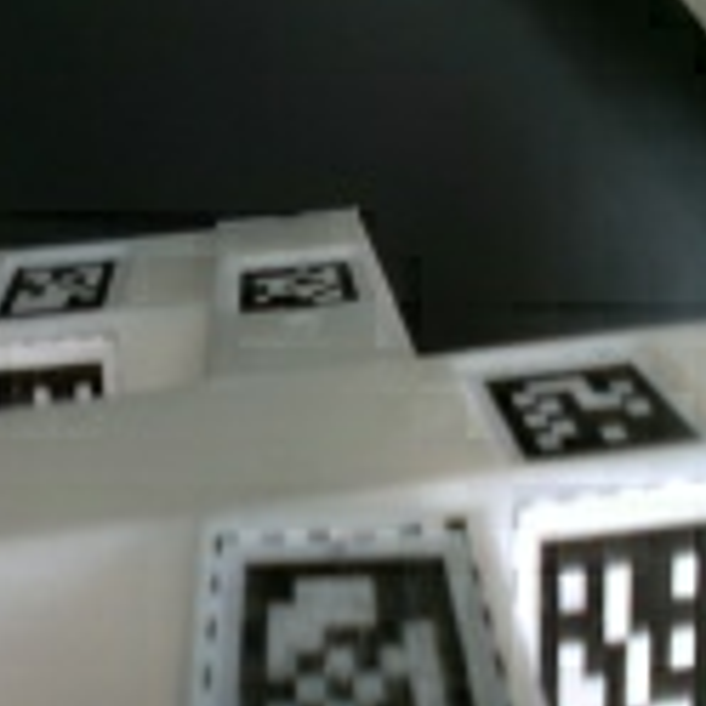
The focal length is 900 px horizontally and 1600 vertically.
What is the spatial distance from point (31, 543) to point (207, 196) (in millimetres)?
95

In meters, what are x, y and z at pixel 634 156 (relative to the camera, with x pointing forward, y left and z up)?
(0.198, -0.060, 0.023)

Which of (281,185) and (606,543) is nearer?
(606,543)

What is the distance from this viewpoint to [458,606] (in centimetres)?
8.1

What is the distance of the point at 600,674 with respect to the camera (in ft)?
0.339

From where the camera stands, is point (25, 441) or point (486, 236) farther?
point (486, 236)

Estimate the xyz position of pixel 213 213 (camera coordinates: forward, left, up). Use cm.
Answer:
(18.9, 2.9, 1.7)

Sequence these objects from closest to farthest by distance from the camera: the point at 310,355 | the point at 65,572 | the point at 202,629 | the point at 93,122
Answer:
the point at 202,629 → the point at 65,572 → the point at 310,355 → the point at 93,122

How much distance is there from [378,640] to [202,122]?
121 mm

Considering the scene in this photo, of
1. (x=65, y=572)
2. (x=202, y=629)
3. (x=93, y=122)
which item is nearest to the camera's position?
(x=202, y=629)

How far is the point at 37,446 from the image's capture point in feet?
0.371

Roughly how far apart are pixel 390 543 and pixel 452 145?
0.371 feet

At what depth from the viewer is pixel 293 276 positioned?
0.146m

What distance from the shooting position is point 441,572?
0.084m

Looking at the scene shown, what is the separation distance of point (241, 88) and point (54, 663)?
0.100 metres

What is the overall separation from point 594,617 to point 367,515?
3.0 cm

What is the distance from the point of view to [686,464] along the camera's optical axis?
10.2 cm

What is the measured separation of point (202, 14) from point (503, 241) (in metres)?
0.069

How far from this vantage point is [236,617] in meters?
0.079

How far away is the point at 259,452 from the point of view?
109 millimetres

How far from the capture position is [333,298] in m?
0.139

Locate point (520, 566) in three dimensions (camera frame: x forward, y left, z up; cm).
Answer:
(10.1, -1.9, -1.3)

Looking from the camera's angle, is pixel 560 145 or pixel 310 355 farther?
pixel 560 145
